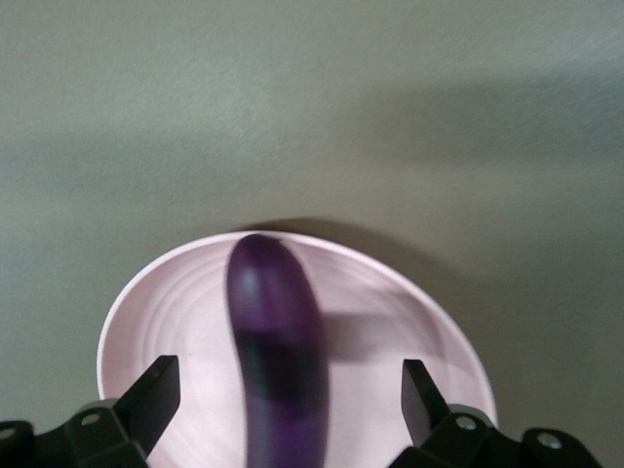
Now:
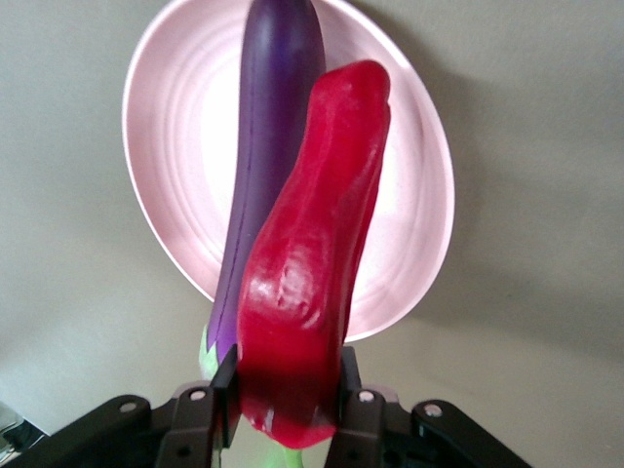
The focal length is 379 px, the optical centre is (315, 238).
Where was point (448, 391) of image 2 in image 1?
out of view
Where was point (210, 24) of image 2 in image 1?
[184, 274]
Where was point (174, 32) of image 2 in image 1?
[145, 290]
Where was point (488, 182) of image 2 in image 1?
[502, 352]
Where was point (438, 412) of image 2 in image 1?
on the gripper
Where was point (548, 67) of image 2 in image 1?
[522, 250]
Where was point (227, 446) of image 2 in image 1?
on the gripper
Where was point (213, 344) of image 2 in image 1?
out of view
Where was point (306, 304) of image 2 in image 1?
out of view
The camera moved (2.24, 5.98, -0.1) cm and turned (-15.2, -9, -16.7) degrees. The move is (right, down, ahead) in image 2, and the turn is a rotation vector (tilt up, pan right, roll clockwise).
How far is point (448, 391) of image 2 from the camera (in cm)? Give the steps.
In image 1: out of view, so can't triangulate
Estimated depth ≈ 24.0 cm
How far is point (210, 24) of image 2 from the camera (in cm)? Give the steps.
In image 1: (184, 274)
Lens distortion: small
Without the rotation = (184, 274) rotated by (15.2, 9, 16.7) degrees = (255, 144)
Disparity in y = 144 - 24 = 120 px
Pixels from centre = 144 - 238 = -94 px
Depth = (focal length * move down - pixels from centre * move ahead) / disparity = (379 * 5.98 - (-94) * (-0.1)) / 120 = (2266.42 - 9.4) / 120 = 2257.02 / 120 = 18.8 cm
